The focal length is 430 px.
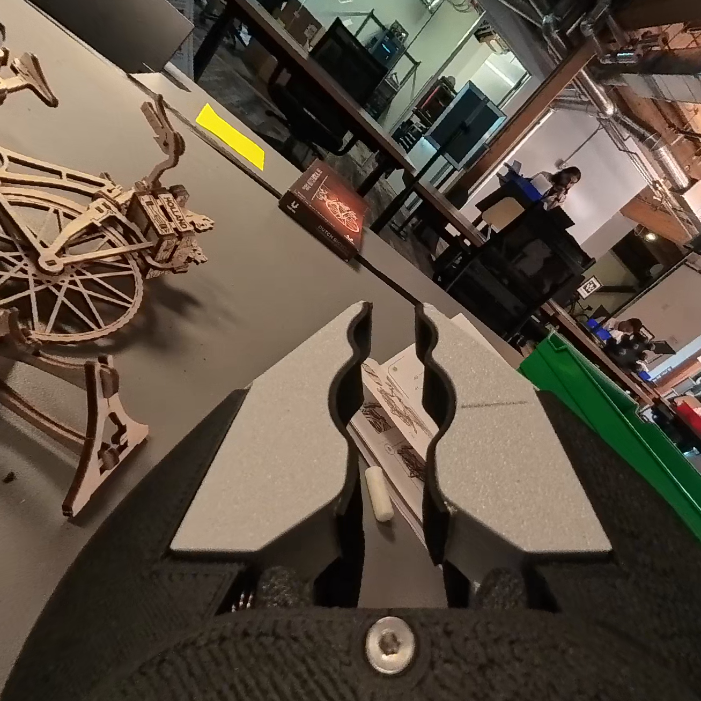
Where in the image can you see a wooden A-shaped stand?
[101, 436]

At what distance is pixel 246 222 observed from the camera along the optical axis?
1.201ft

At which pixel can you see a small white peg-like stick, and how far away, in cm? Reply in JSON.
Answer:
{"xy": [378, 494], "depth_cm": 22.1}

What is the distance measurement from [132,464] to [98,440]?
0.076ft

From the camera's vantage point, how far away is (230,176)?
41.7cm

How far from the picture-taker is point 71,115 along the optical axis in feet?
0.986

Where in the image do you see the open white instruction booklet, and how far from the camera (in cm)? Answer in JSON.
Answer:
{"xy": [398, 419], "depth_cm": 25.1}

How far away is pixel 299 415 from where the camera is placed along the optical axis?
3.55 inches

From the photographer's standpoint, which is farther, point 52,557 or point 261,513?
point 52,557

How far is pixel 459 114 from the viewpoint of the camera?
193.6 cm

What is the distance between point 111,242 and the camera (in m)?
0.206

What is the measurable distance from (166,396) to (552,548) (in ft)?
0.541

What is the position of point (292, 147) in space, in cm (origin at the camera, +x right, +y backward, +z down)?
(-34.5, -279.7, -129.2)

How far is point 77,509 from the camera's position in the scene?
0.441 ft

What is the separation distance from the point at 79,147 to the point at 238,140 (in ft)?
0.886

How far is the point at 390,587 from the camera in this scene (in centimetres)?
19.3

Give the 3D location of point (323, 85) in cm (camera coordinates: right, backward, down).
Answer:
(-11.0, -206.1, -125.6)

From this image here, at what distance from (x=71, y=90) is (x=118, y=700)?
1.270 feet
